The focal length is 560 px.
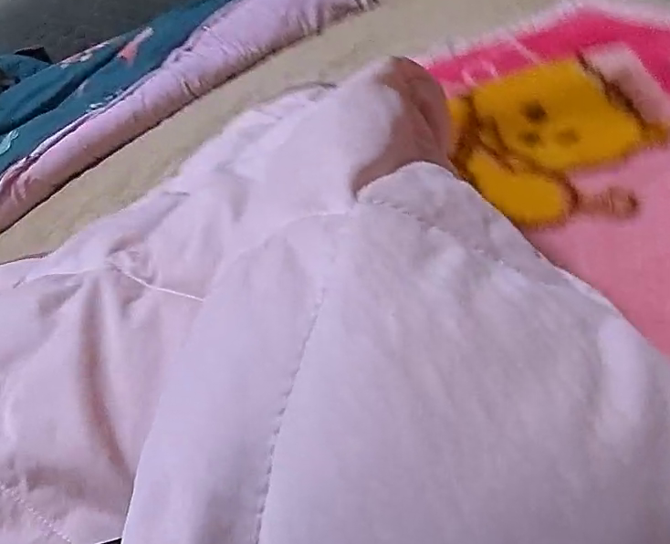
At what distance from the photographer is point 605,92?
0.313 m

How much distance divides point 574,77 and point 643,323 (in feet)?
0.694

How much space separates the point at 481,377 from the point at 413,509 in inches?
0.73

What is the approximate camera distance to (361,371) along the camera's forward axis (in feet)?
0.226

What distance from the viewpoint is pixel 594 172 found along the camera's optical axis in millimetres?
267

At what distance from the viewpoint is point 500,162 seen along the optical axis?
1.033 feet

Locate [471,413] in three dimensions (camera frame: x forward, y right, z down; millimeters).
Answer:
(63, 16, 16)

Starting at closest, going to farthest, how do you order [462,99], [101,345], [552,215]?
[101,345]
[552,215]
[462,99]

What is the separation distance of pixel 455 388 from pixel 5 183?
119.0cm

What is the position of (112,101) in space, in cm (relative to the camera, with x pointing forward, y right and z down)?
(103.3, -43.4, -35.8)

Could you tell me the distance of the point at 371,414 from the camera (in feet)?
0.212

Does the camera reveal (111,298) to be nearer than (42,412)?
No

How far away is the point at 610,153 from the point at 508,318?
0.247 metres

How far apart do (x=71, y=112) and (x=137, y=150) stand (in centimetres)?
30.6

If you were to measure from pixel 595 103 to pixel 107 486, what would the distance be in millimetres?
331

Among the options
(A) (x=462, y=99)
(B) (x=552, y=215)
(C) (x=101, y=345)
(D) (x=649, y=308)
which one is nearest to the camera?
(C) (x=101, y=345)

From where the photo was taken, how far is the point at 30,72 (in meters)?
1.440

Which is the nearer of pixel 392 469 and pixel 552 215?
pixel 392 469

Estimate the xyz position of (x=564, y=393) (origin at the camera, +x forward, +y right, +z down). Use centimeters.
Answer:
(6.3, 2.8, 1.4)

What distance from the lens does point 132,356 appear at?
14.3 centimetres

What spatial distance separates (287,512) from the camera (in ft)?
0.198

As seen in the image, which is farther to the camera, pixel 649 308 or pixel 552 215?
pixel 552 215

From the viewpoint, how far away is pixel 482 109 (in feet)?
1.137
